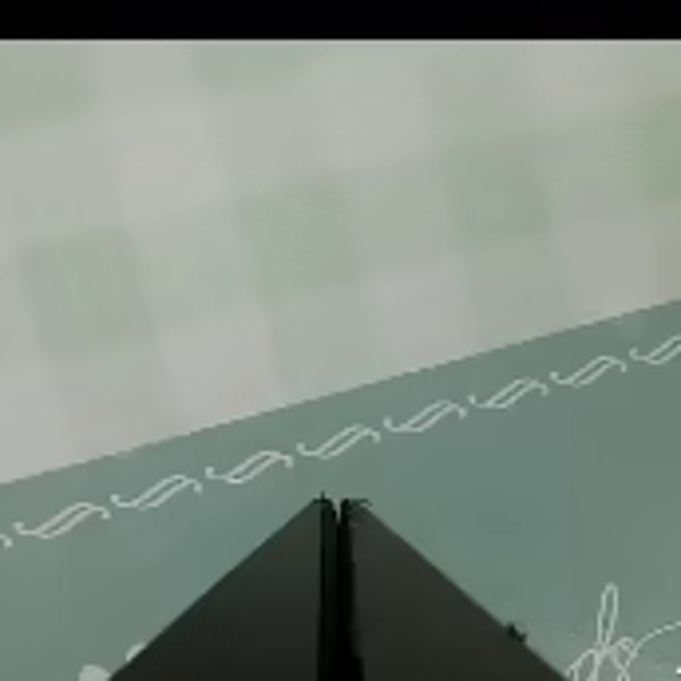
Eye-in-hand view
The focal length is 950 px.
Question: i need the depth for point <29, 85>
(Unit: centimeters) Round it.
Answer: 33 centimeters

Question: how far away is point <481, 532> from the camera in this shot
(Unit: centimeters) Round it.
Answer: 37 centimeters

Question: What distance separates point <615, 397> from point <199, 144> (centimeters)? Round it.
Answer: 19 centimeters

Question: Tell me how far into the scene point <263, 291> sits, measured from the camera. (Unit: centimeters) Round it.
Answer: 35 centimeters

